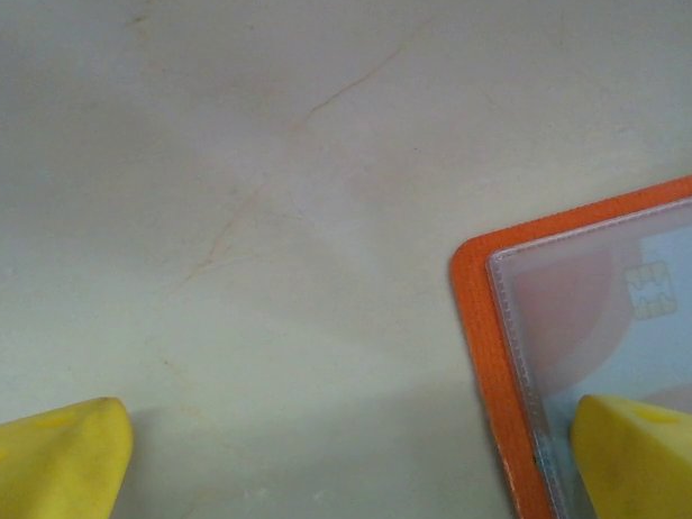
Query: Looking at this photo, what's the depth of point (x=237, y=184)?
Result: 9.9 centimeters
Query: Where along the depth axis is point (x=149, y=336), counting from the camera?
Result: 10.1 centimeters
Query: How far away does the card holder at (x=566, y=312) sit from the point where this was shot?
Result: 9.9 centimeters
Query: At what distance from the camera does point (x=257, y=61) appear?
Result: 9.8 centimeters
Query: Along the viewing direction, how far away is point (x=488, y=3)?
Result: 9.7 centimeters
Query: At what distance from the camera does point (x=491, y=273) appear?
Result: 9.9 centimeters
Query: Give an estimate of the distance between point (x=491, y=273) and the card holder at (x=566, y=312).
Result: 1.9 centimeters
